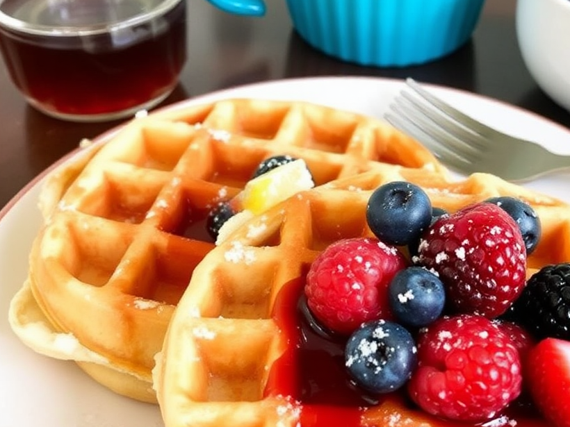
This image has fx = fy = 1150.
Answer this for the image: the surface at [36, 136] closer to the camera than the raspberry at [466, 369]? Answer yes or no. no
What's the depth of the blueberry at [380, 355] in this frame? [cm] 22.5
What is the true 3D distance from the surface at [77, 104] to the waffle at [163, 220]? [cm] 9.3
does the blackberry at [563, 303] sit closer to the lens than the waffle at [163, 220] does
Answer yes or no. yes
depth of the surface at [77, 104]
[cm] 36.9
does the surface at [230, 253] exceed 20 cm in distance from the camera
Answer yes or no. yes
